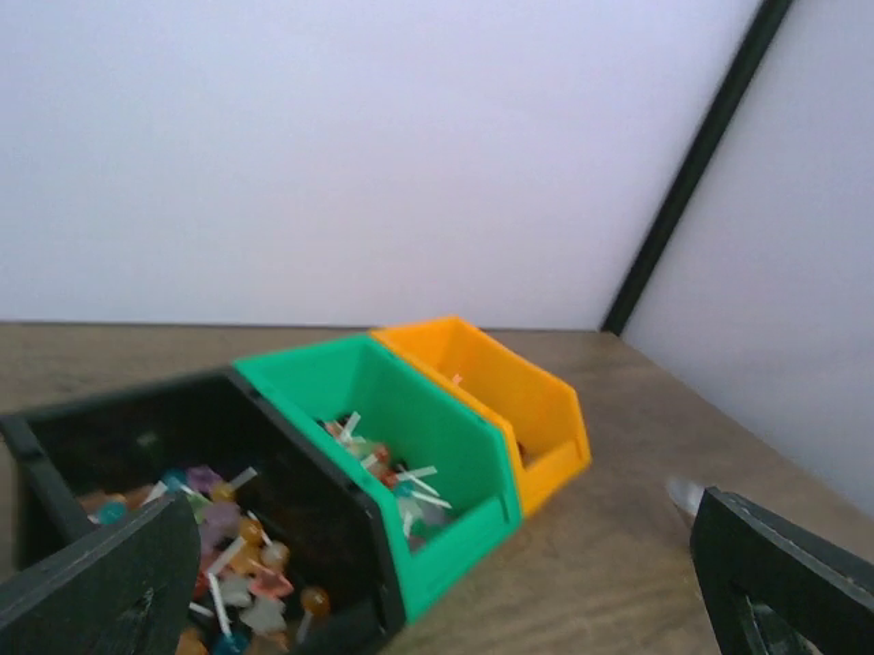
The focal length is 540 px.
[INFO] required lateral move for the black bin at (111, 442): Left.
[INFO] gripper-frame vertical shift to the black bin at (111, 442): Down 10.6 centimetres.
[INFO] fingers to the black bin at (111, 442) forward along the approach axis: 16.7 centimetres.
